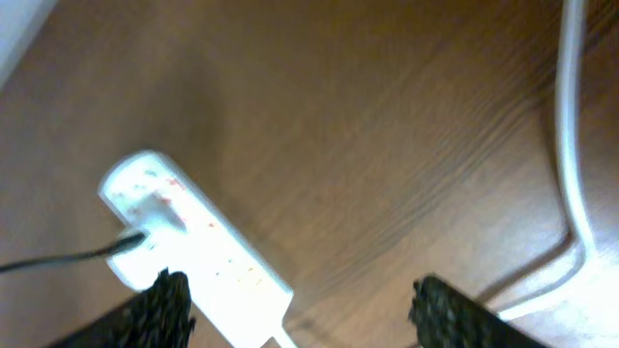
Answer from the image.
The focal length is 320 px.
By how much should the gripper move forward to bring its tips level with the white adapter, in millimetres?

147 mm

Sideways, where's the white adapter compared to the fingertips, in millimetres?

Left: 97 mm

